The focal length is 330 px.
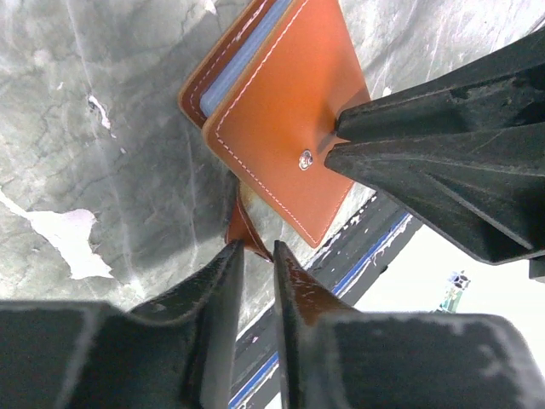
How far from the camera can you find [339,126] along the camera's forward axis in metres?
0.146

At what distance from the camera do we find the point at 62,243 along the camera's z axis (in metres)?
0.109

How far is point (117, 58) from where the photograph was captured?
0.095m

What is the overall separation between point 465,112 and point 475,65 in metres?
0.016

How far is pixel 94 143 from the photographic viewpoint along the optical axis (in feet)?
0.334

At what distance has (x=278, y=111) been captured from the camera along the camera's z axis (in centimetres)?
11.3

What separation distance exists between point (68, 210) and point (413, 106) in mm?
126

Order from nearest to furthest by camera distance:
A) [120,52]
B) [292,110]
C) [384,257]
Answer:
[120,52]
[292,110]
[384,257]

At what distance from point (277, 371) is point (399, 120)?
21.2 centimetres

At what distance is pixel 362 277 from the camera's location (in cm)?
29.1

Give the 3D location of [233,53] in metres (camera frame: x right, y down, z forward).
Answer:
(-0.013, -0.051, 0.111)

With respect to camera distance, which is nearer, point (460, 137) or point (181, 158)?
point (460, 137)

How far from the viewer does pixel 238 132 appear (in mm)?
102

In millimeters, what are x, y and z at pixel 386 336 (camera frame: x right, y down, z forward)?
(11, 13, 32)

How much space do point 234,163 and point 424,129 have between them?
80 millimetres

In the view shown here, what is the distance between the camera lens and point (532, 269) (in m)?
0.127

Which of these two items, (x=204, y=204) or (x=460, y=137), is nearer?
(x=460, y=137)

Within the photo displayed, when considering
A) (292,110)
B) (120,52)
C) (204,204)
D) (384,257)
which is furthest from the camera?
(384,257)

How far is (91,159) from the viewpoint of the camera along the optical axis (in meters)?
0.104

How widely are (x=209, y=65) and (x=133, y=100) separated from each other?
2.7 centimetres

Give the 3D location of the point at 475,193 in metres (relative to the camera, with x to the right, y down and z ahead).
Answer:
(0.073, -0.005, 0.118)

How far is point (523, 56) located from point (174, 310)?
0.408 feet

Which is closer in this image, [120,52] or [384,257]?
[120,52]
